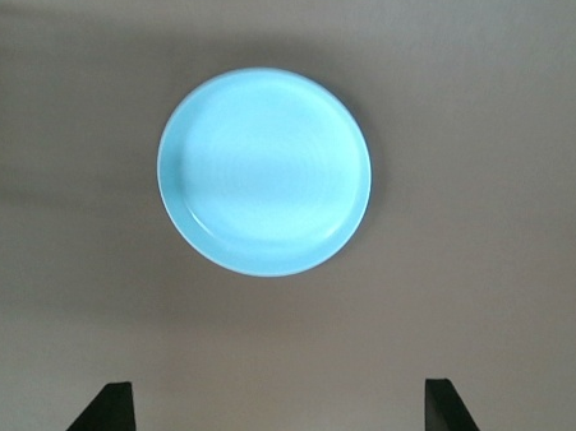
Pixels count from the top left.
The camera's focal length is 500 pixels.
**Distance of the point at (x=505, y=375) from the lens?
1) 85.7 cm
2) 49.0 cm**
2) 49.0 cm

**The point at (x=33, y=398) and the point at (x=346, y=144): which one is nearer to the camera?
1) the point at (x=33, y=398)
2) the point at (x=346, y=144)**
2) the point at (x=346, y=144)

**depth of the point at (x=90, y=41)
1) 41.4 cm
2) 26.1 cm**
1) 41.4 cm

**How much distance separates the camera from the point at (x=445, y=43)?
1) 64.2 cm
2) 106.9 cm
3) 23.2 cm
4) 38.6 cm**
4) 38.6 cm

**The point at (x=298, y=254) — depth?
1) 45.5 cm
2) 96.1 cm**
1) 45.5 cm

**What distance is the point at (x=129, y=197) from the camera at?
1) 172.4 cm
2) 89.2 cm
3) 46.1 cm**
3) 46.1 cm

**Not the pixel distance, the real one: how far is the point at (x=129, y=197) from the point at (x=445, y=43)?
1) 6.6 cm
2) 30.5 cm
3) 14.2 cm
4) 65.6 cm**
2) 30.5 cm

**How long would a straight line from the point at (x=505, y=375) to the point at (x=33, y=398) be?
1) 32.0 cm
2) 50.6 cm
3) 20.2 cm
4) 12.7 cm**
2) 50.6 cm

